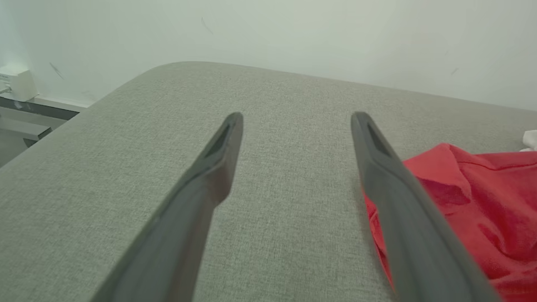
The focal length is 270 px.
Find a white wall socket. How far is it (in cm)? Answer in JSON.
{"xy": [13, 80], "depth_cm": 69.1}
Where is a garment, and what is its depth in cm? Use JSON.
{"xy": [522, 212], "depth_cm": 19.2}
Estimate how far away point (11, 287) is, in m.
0.153
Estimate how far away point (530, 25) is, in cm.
52.8
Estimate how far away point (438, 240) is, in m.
0.058
